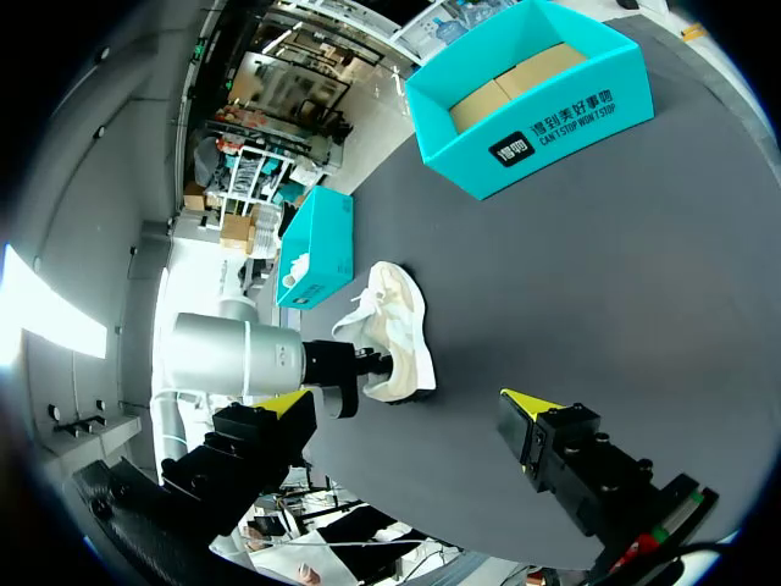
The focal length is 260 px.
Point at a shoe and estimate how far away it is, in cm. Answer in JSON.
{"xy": [386, 322], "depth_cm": 43.9}
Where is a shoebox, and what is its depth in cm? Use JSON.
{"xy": [319, 232], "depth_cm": 67.2}
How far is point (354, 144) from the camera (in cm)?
288.4
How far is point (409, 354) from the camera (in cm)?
44.1
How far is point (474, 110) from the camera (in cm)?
42.9
